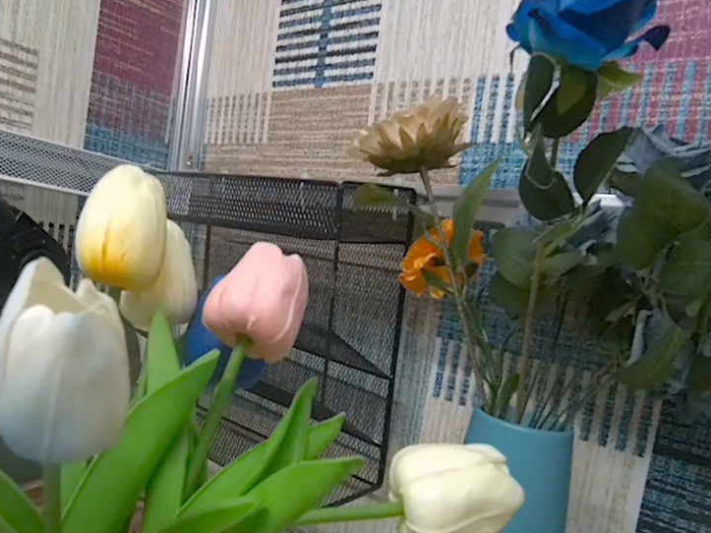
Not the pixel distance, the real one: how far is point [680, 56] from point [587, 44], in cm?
32.8
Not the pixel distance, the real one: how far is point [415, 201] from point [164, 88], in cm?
45.2
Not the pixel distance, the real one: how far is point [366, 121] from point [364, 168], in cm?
5.0
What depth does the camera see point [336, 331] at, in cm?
77.5
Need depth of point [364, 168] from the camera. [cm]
79.4
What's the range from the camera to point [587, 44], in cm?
33.9
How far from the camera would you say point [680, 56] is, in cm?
62.1
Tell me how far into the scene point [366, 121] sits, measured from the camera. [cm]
79.5
